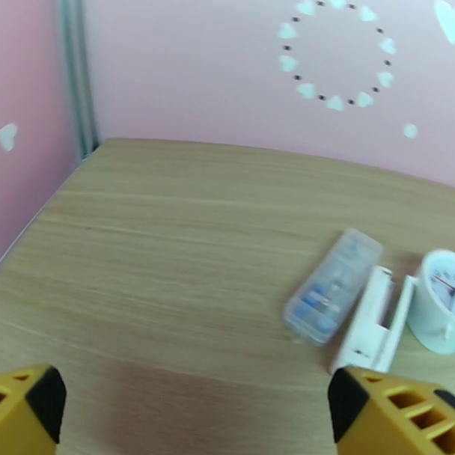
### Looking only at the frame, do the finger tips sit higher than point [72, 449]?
Yes.

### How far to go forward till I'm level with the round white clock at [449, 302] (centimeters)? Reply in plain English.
The remaining forward travel before the fingers are even with the round white clock at [449, 302] is 8.2 centimeters.

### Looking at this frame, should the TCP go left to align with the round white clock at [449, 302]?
no

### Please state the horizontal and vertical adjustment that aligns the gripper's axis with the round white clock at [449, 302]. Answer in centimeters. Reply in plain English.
The alignment correction needed for the round white clock at [449, 302] in the gripper's own frame is 20.8 centimeters right and 5.2 centimeters down.

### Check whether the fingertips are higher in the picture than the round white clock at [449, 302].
No.

